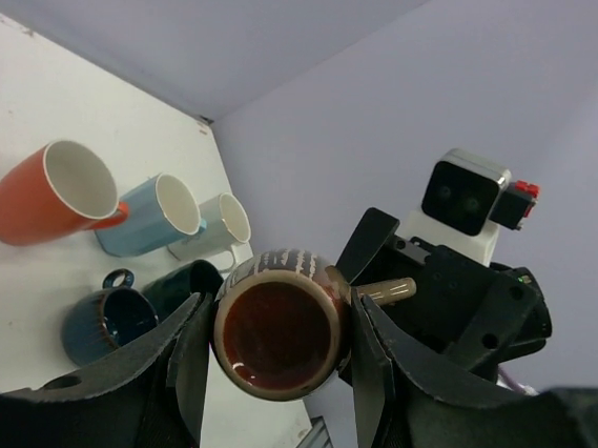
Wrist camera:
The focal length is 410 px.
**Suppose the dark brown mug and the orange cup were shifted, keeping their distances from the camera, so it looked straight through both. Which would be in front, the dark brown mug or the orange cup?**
the dark brown mug

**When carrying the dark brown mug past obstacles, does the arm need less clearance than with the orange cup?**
yes

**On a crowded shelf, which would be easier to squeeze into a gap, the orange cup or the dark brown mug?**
the dark brown mug

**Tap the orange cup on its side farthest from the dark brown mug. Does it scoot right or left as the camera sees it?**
right

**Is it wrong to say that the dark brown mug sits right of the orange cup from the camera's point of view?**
no

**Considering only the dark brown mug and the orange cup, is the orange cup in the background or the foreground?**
the background

